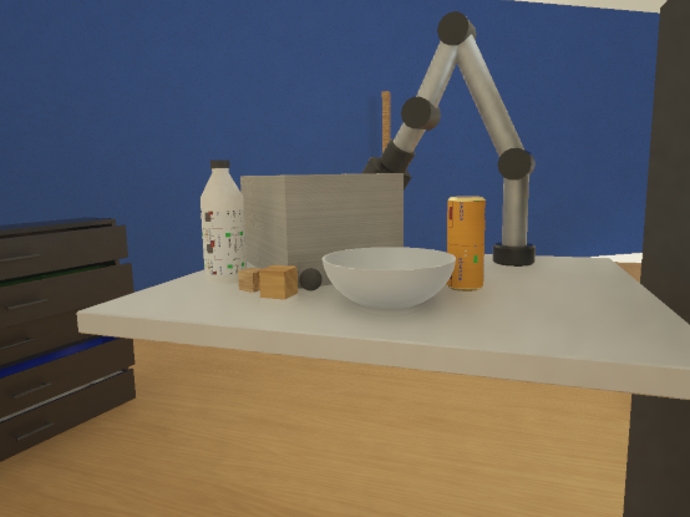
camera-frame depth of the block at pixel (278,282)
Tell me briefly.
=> Its depth is about 26.1 inches.
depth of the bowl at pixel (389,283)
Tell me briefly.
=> Its depth is about 21.9 inches.
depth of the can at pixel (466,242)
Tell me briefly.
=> Its depth is about 26.6 inches.
